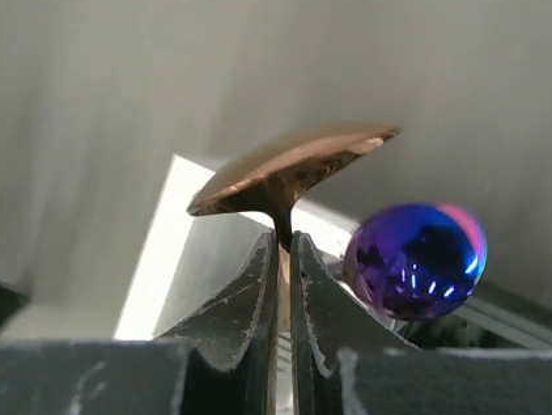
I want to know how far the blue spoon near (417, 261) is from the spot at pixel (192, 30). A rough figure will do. around 281 millimeters
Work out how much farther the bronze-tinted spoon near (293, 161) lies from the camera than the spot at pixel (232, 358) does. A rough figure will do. around 56 millimeters
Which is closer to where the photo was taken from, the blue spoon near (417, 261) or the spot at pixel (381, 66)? the blue spoon near (417, 261)
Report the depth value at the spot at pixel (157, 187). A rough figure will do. around 397 millimeters
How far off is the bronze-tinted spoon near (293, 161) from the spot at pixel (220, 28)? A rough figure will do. around 278 millimeters
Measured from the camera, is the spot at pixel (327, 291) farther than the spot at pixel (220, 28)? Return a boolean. false
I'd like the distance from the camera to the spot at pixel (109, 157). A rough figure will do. around 411 millimeters
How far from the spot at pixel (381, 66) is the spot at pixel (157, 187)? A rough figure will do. around 190 millimeters
